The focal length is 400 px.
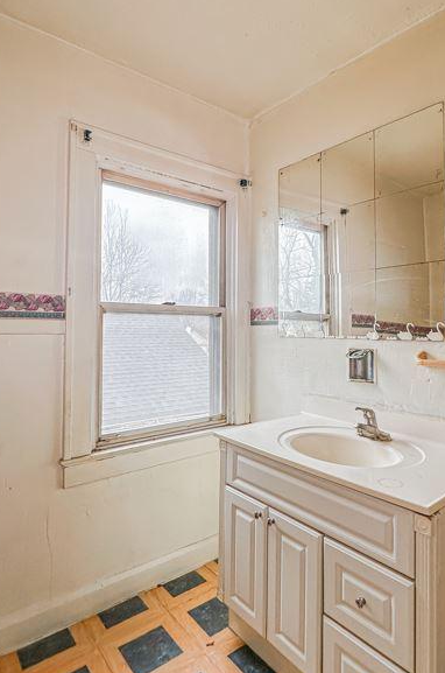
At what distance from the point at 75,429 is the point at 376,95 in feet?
5.82

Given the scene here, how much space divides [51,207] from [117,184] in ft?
1.05

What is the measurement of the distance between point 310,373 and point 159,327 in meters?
0.73

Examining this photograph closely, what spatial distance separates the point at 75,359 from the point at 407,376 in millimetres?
1267

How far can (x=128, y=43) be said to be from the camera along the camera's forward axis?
160 cm

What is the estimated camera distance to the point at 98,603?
1711mm

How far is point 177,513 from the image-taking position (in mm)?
1928

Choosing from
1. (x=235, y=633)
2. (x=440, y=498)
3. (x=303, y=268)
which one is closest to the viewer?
(x=440, y=498)

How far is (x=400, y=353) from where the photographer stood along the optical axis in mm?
1441

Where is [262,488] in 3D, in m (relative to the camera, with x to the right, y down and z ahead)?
(0.14, 0.49, 1.32)

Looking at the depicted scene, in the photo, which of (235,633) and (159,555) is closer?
(235,633)

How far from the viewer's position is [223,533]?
4.94ft

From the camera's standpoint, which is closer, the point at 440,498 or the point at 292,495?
the point at 440,498

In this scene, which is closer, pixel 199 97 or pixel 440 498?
pixel 440 498

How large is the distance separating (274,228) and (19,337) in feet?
3.98

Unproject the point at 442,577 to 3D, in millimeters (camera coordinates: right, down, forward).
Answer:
(504, 549, 893)

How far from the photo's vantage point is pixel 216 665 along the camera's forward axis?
4.48 feet

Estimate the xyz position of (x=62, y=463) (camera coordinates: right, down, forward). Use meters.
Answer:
(-0.60, 0.48, 1.64)

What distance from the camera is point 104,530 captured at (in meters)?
1.75

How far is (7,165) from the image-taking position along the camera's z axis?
1522 millimetres

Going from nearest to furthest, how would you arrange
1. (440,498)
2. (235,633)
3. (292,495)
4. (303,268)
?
(440,498)
(292,495)
(235,633)
(303,268)

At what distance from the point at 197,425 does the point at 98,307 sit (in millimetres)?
746

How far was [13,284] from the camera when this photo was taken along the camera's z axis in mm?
1544
